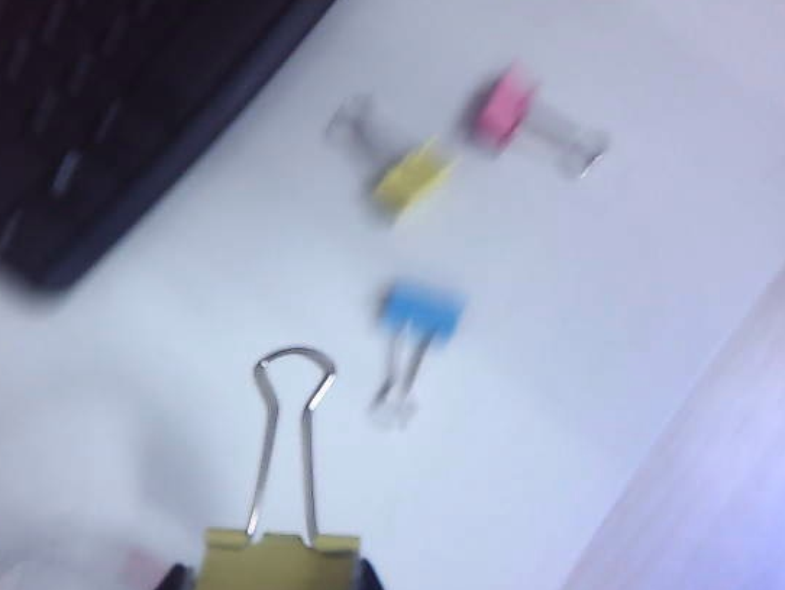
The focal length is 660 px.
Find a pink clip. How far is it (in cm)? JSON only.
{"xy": [504, 110], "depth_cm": 24.6}
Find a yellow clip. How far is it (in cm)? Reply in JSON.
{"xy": [423, 168], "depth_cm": 24.4}
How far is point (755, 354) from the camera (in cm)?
29.5
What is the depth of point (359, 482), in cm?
22.8
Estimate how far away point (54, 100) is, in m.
0.224
